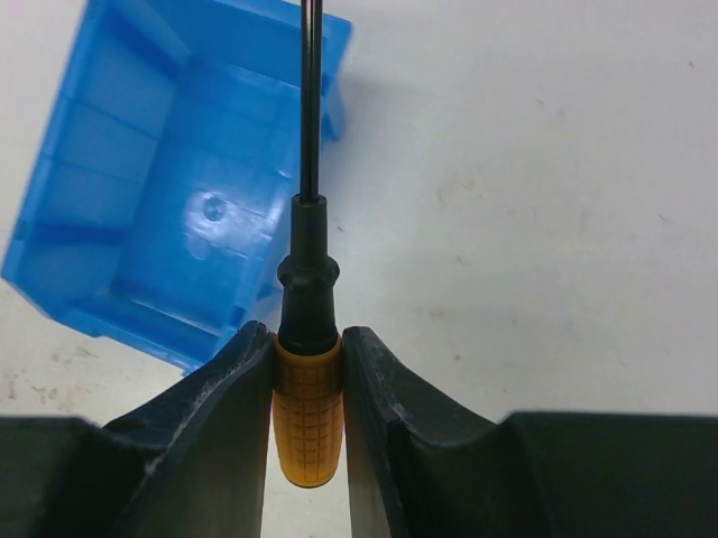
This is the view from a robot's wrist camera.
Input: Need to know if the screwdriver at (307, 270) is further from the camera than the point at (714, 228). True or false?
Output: false
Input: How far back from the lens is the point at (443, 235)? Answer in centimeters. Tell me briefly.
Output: The distance from the camera to the point at (443, 235) is 37.2 cm.
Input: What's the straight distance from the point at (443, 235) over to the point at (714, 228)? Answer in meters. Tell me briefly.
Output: The point at (443, 235) and the point at (714, 228) sit about 0.189 m from each other.
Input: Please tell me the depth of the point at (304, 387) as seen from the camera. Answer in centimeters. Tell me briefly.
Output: In this image, the depth of the point at (304, 387) is roughly 12.8 cm.
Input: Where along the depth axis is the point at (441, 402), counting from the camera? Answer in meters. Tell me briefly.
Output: In camera coordinates, the point at (441, 402) has a depth of 0.085 m.
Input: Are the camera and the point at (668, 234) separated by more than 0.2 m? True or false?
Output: true
